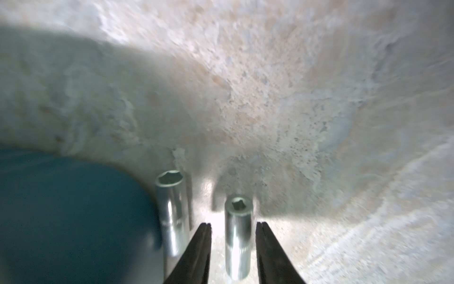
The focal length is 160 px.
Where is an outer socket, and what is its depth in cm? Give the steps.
Position in the image: (238, 203)
Edges: (225, 237), (251, 237)
Size in pixels = 251 - 225 = 26 px
True size ≈ 1.5 cm
Depth = focal length * true size / size in pixels = 160 * 1.5 / 26 = 9.2 cm
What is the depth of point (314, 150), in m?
0.086
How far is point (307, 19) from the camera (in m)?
0.070
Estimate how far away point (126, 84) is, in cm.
8.3
